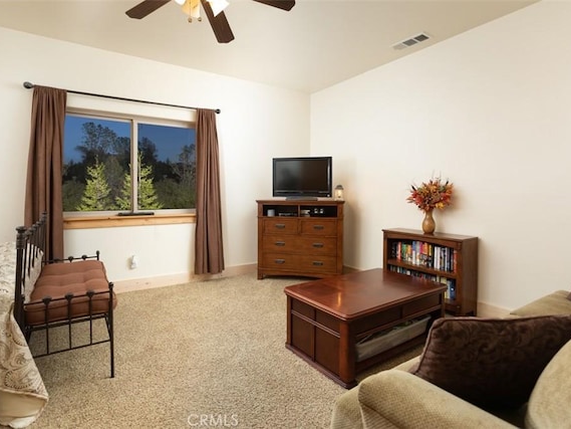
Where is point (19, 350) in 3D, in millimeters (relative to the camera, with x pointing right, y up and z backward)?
(-1247, -635, -1546)

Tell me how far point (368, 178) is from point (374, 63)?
1321 mm

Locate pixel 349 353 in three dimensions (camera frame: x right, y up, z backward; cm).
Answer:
(37, -80, -190)

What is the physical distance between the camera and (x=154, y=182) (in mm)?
3998

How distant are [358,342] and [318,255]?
2.07 metres

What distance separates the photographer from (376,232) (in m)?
4.01

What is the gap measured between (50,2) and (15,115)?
112 cm

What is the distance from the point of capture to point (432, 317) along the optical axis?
8.06ft

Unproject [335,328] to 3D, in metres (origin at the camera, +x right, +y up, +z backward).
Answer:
(0.30, -0.67, -1.96)

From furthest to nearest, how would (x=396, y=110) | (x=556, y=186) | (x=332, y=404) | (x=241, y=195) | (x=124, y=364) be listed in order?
1. (x=241, y=195)
2. (x=396, y=110)
3. (x=556, y=186)
4. (x=124, y=364)
5. (x=332, y=404)

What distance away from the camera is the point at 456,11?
8.91 ft

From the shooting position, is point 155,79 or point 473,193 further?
point 155,79

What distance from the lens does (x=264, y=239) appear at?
4.20 meters

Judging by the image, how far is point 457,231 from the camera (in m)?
3.20

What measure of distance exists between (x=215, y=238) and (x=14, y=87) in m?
2.43

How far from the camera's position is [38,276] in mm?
2367

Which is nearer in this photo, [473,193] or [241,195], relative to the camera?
[473,193]

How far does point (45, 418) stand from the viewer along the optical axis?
1614 millimetres

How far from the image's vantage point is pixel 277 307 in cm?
319

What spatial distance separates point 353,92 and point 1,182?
3916mm

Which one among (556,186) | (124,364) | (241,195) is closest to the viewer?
(124,364)

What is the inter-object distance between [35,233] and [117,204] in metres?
1.41

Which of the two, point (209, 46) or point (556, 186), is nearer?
point (556, 186)
